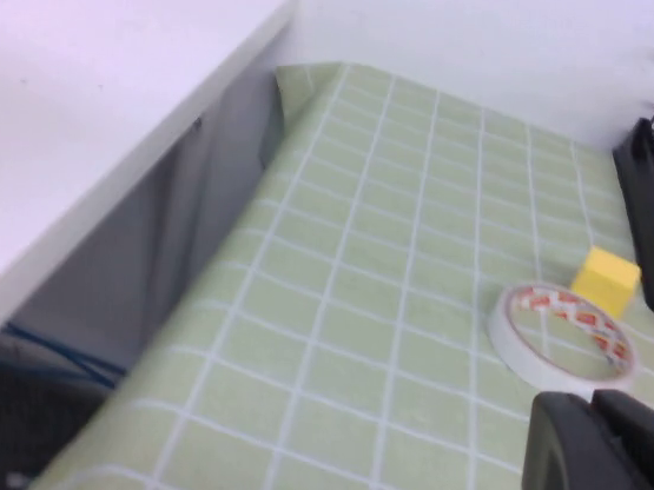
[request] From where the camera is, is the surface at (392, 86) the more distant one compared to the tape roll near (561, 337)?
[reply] yes
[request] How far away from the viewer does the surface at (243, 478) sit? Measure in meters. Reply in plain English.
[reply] Measured from the camera, the surface at (243, 478) is 0.321 meters away.
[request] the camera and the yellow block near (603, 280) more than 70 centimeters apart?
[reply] no
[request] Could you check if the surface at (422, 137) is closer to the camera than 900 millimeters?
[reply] yes
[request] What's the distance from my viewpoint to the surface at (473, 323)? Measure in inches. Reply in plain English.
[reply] The camera is separated from the surface at (473, 323) by 18.1 inches.
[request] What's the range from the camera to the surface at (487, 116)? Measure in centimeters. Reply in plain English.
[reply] From the lens, the surface at (487, 116) is about 75.1 centimeters away.
